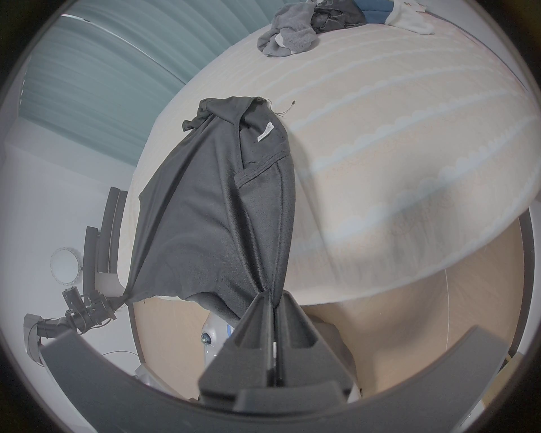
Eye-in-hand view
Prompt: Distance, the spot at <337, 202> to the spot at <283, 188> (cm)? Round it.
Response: 6 centimeters

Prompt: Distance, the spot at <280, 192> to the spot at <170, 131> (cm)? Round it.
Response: 64 centimeters

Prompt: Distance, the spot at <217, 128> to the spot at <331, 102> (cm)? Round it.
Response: 21 centimeters

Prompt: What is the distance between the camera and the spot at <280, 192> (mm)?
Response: 148 millimeters

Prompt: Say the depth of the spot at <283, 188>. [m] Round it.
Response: 0.14 meters

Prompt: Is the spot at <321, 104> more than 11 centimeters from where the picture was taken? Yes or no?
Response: Yes

